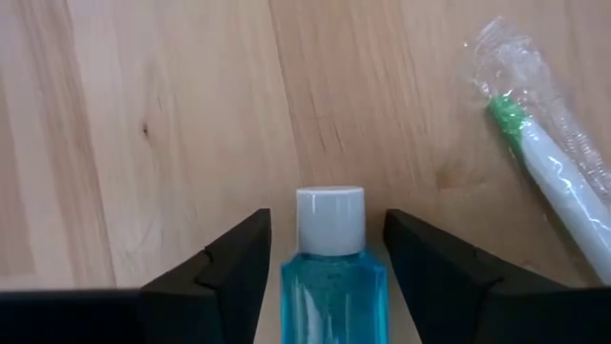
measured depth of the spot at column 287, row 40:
10.8 centimetres
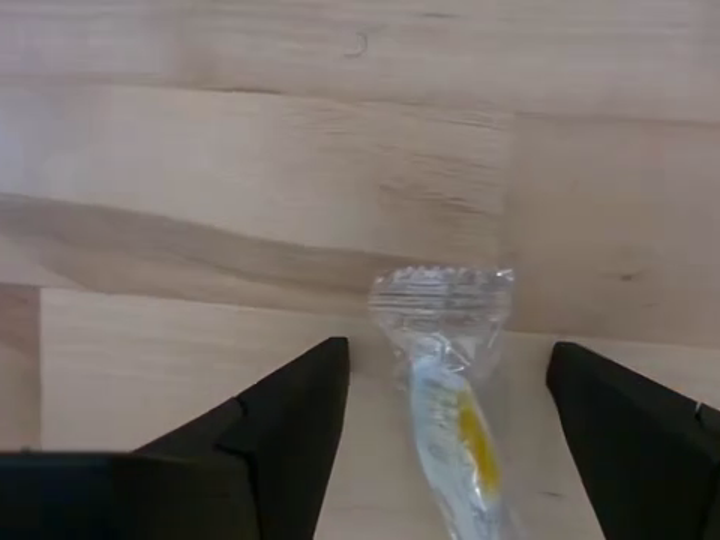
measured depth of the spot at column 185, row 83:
10.9 centimetres
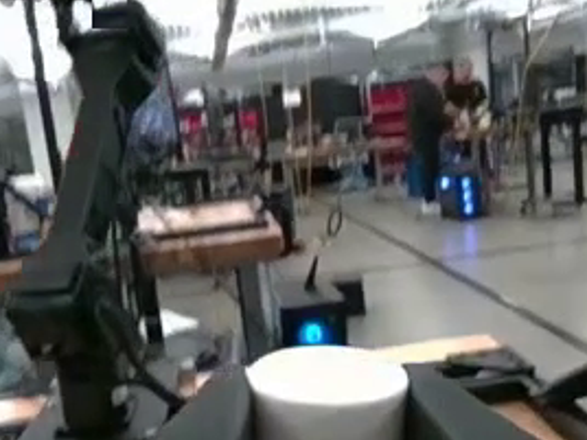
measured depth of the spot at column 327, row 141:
599.6 centimetres
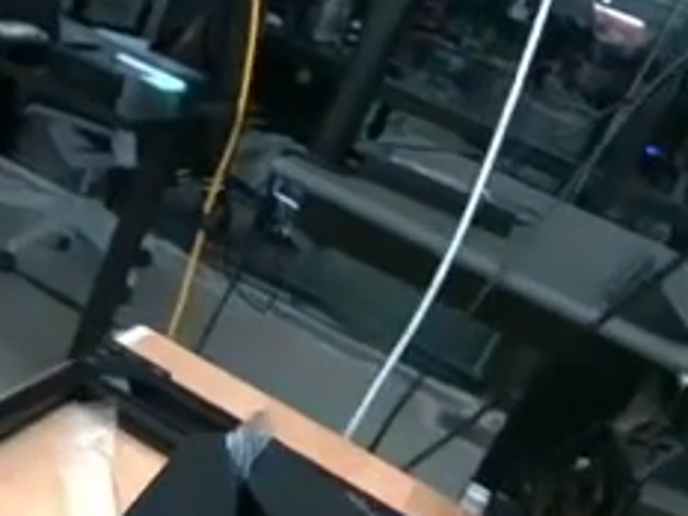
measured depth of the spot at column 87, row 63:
200.7 centimetres
